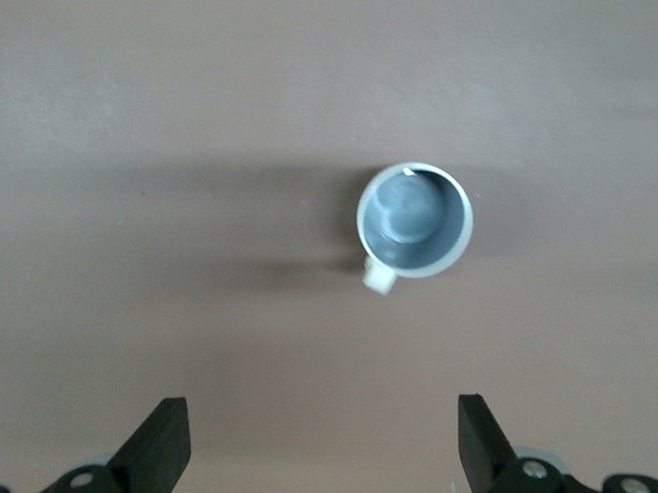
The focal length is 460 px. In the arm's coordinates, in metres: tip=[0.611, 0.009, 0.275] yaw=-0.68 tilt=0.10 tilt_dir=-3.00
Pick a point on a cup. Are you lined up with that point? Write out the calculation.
Cup: pixel (414, 209)
Where the gripper would land: (361, 242)
Error right in the picture ≈ 0.049 m
Error up in the picture ≈ 0.033 m
Picture right, in the arm's axes = (cos(yaw), sin(yaw)) = (cos(-0.68), sin(-0.68)) = (0.778, -0.629)
Picture up, in the arm's axes = (-sin(yaw), cos(yaw)) = (0.629, 0.778)
Move = error right · picture right + error up · picture up = 0.049 · (0.778, -0.629) + 0.033 · (0.629, 0.778) = (0.059, -0.005) m
Target = tip + move = (0.611, 0.009) + (0.059, -0.005) = (0.670, 0.004) m
Length of the move = √(0.059² + (-0.005)²) = 0.059 m
Lined up (within 0.02 m)? 0.059 ≥ 0.02, so no
